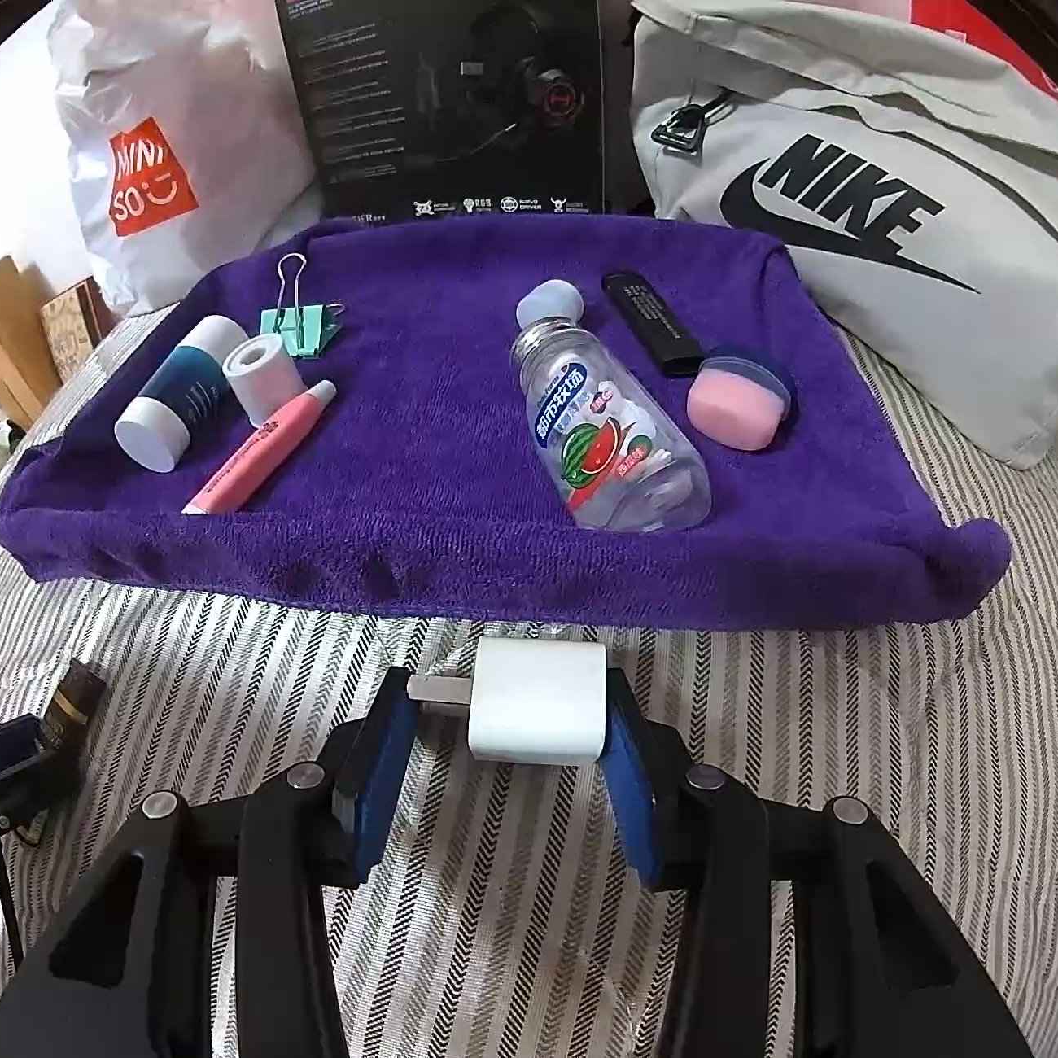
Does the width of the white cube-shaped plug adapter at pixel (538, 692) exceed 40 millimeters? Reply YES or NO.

NO

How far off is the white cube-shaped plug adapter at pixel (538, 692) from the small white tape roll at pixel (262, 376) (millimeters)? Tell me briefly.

Best guess: 159 millimeters.

